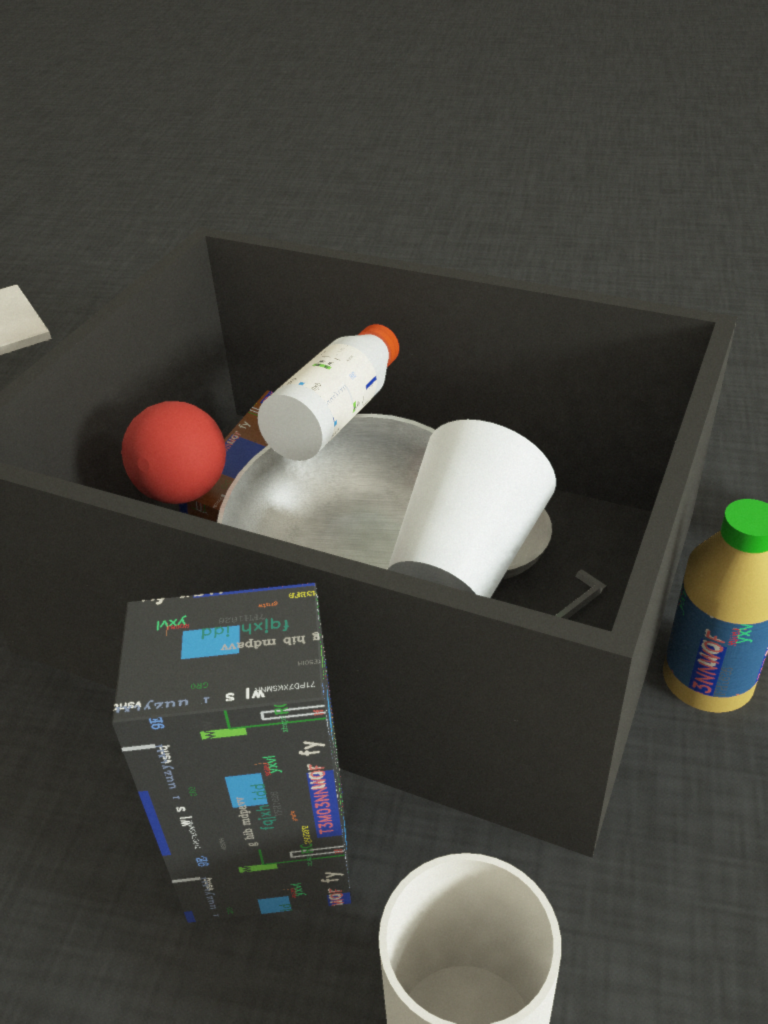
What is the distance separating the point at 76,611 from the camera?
592 millimetres

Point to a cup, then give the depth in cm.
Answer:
(472,506), 50.6 cm

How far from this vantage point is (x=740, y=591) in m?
0.538

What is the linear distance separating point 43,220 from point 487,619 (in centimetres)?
94.0

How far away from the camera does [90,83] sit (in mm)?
1528

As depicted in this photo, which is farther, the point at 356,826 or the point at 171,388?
the point at 171,388

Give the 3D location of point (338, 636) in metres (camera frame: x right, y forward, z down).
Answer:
(-0.023, 0.499, 0.064)

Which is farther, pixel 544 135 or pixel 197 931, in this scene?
pixel 544 135

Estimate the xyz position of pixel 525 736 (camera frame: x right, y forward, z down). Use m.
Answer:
(0.071, 0.489, 0.112)

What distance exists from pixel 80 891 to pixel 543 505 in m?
0.330

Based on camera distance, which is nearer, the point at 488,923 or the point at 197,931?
the point at 488,923

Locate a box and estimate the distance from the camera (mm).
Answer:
(235, 749), 420 mm

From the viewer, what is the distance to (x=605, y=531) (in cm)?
72.3

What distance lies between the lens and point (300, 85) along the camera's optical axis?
1480mm

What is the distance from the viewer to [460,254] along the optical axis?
3.473 ft

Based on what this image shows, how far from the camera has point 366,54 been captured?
1.576 m

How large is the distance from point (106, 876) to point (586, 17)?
1.623 meters

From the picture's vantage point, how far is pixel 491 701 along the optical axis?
48.2cm

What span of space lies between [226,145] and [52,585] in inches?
35.77
